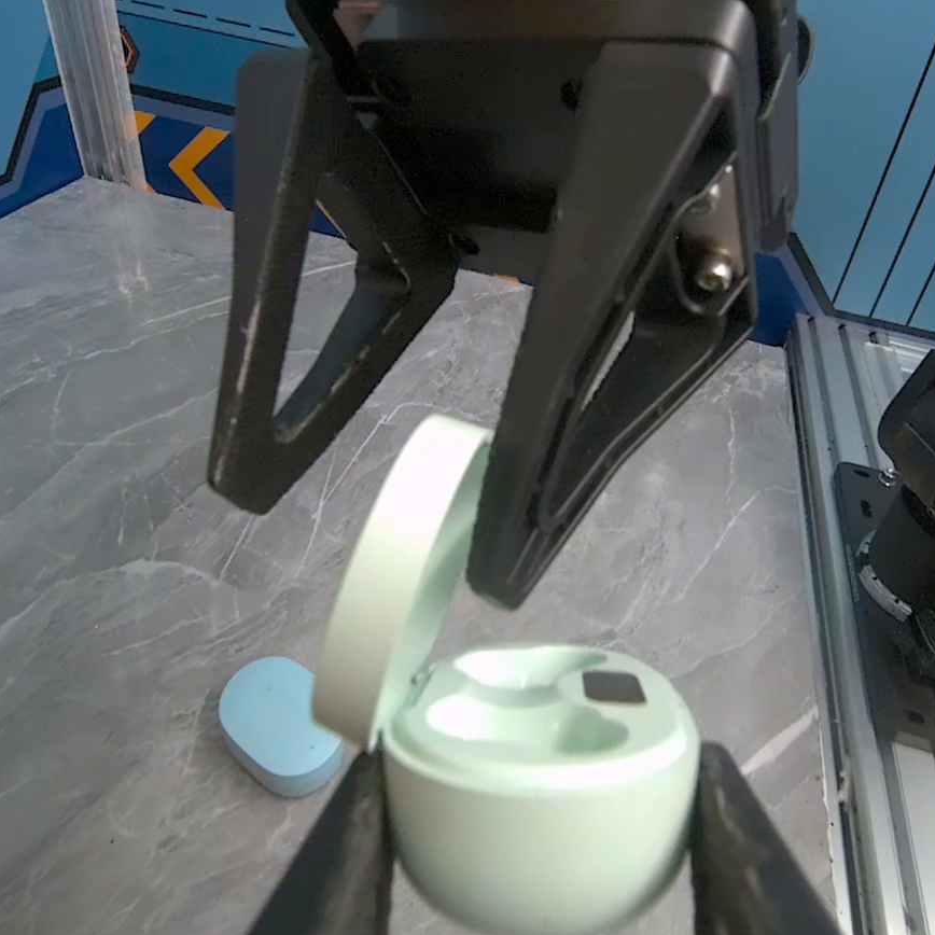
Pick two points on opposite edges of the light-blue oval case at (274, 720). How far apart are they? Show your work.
Real span ~ 5.9 cm
Opposite edges: (250, 663), (305, 795)
Apparent span = sqrt((305 - 250)**2 + (795 - 663)**2) = 143 px
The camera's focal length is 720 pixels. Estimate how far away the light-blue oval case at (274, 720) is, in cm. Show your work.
Depth = focal length * real span / apparent span = 720 * 5.9 / 143 = 29.7 cm
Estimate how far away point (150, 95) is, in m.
0.743
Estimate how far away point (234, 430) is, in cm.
13.1
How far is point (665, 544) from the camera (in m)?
0.457
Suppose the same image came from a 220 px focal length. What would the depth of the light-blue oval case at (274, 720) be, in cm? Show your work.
Depth = focal length * real span / apparent span = 220 * 5.9 / 143 = 9.1 cm
